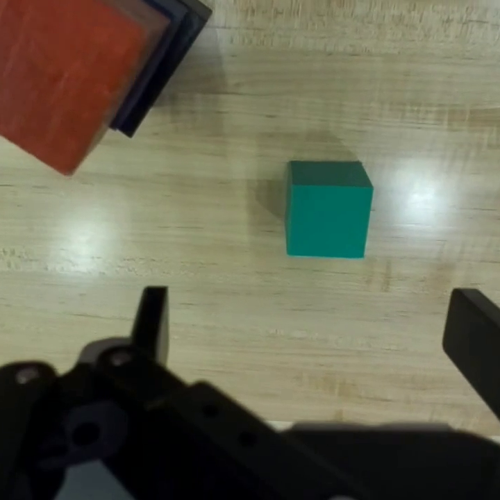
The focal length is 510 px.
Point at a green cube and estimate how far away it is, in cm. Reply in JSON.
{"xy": [328, 218], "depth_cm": 28.6}
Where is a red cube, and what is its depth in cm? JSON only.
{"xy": [38, 77], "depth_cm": 14.0}
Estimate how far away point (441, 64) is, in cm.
29.2
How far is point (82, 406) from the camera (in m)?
0.109
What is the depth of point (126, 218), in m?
0.346
